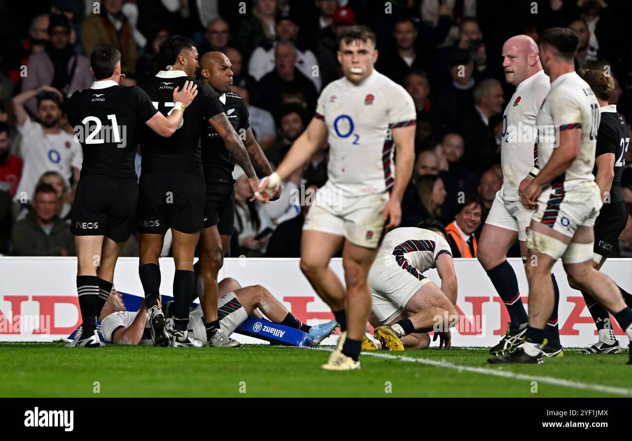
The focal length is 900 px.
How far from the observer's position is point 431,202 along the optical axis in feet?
38.1

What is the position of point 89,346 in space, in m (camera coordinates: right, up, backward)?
(-1.83, -1.02, -7.26)

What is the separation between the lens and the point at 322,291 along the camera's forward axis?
5.58 metres

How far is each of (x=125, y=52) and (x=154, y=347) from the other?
6.11 meters

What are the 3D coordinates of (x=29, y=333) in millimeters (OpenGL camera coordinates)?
(-2806, -1106, -8797)

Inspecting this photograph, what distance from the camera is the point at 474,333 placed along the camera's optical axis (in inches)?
356

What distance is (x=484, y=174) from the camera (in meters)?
12.1

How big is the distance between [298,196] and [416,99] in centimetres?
215

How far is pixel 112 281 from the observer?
761cm

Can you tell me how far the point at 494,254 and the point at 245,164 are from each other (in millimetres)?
2214

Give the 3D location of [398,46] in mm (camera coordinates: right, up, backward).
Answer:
(1154, 2422, -12484)

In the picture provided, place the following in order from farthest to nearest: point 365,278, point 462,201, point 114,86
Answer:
1. point 462,201
2. point 114,86
3. point 365,278

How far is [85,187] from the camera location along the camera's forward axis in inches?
285

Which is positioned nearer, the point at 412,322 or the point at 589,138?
the point at 589,138

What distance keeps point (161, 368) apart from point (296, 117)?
685 cm

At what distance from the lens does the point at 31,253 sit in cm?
1109

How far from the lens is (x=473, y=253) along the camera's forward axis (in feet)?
34.5

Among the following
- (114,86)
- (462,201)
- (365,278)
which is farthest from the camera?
(462,201)

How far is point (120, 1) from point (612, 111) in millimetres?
7520

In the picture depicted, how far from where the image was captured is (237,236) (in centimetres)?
1136

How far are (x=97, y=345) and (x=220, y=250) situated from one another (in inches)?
53.8

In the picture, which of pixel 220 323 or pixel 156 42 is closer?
pixel 220 323

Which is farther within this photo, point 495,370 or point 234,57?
point 234,57
